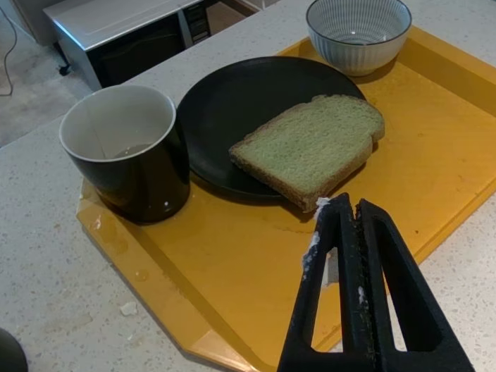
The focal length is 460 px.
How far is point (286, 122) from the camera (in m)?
0.460
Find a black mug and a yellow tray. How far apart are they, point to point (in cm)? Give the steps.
Black mug: at (121, 131), depth ≈ 41.6 cm
Yellow tray: at (208, 265), depth ≈ 40.0 cm
Difference across the image ≈ 14.7 cm
Depth difference = 41.6 − 40.0 = 1.6 cm
Total distance = √(difference across the image² + depth difference²) = √(14.7² + 1.6²) = 14.8 cm
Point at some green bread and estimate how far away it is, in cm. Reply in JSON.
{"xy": [306, 150], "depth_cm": 43.1}
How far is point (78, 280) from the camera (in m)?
0.394
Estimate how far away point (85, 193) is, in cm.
40.6
